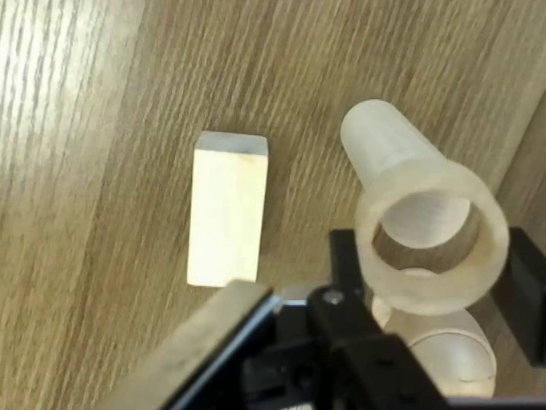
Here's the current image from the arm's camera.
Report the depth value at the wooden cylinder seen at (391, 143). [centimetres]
20.0
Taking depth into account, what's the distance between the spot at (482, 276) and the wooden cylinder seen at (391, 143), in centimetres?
6.3
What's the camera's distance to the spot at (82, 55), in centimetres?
25.1
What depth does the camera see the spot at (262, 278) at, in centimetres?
29.0
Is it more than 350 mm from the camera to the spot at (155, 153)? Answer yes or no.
no
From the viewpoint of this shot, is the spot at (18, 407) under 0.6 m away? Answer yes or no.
yes
